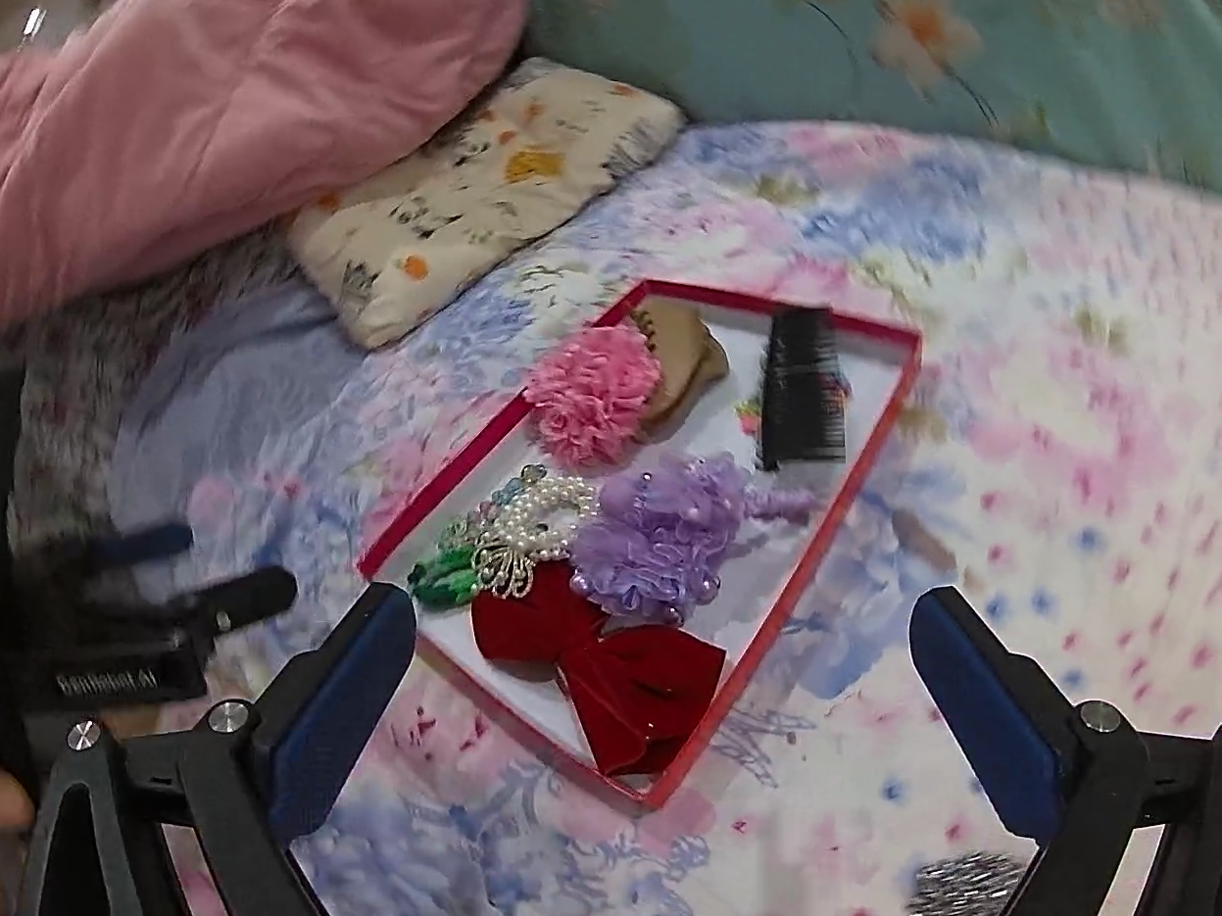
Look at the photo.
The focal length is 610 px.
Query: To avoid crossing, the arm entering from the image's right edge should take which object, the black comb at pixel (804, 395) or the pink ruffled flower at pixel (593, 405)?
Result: the black comb
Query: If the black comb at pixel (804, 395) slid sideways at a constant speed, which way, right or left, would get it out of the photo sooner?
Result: right
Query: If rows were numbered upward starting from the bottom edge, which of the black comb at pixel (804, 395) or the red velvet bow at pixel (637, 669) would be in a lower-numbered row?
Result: the red velvet bow
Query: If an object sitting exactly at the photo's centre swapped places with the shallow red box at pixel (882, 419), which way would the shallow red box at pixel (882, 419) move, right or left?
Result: left
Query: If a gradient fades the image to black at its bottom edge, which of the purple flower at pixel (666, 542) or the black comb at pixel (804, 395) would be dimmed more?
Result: the purple flower
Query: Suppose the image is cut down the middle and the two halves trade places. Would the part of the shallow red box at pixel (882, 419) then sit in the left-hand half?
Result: yes
